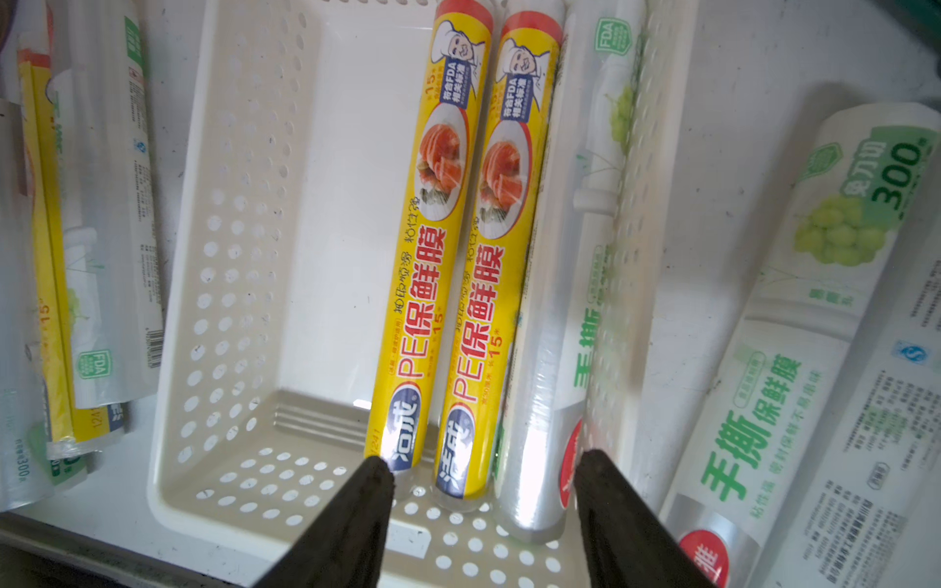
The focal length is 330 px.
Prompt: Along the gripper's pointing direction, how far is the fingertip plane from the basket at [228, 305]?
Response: 4.9in

